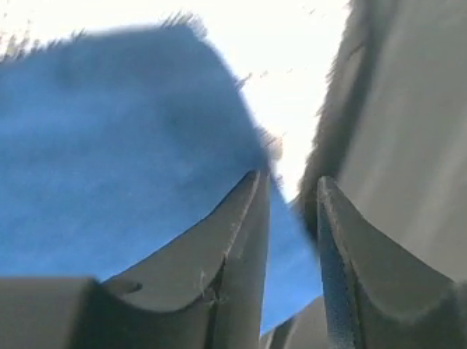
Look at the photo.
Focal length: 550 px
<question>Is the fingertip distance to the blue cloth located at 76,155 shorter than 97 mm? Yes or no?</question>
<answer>yes</answer>
